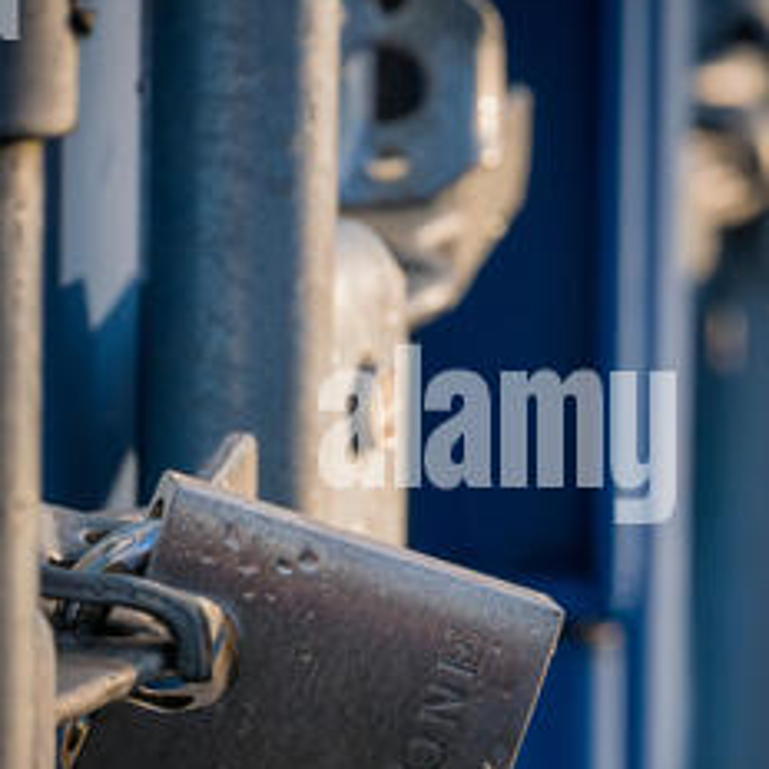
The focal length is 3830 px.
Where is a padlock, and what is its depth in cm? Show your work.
Location: (329, 694)
Opposite edges: (97, 714), (515, 740)
Size in the image = √((515 − 97)² + (740 − 714)²) = 419 px
Actual size ≈ 6.6 cm
Depth = focal length × actual size / size in the image = 3830 × 6.6 / 419 = 60.3 cm
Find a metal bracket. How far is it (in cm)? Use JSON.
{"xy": [429, 120], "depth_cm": 81.0}
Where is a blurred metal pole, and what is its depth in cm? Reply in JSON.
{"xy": [193, 396], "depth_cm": 67.0}
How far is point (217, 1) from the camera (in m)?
0.654
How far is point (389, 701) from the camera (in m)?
0.603
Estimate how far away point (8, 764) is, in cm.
54.6
